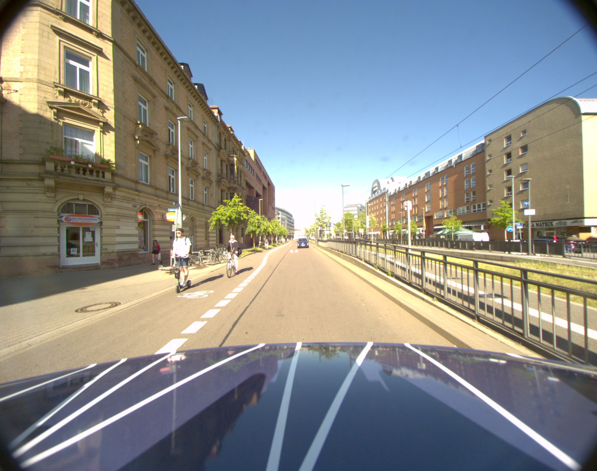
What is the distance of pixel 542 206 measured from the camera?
95.7 ft

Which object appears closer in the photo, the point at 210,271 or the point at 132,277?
the point at 132,277

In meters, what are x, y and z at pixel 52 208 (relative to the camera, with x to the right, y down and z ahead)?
(-11.75, -1.39, 9.96)

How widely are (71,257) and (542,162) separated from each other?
2028 inches

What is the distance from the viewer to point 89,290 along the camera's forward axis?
7.53m

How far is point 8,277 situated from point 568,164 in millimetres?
50875

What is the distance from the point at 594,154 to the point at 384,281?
3910 cm

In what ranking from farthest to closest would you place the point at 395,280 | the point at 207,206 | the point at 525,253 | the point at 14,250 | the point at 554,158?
the point at 554,158 → the point at 207,206 → the point at 525,253 → the point at 14,250 → the point at 395,280

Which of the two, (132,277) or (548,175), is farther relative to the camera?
(548,175)

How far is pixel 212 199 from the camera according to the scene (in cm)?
2419

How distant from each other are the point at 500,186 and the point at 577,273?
3656 centimetres

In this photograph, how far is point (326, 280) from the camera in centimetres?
800

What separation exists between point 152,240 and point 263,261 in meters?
7.82

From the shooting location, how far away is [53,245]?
32.7 ft

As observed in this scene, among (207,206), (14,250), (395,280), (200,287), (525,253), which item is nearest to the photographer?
(395,280)

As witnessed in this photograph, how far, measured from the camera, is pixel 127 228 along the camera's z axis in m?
12.5

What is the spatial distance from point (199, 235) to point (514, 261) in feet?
78.1

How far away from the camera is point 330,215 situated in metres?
29.3

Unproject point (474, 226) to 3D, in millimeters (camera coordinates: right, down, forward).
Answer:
(34180, -2264, 41008)

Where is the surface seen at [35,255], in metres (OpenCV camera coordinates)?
(-12.20, 0.83, 9.67)

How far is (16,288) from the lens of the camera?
25.9ft

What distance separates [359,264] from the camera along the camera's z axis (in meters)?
9.24

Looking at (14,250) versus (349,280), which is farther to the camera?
(14,250)
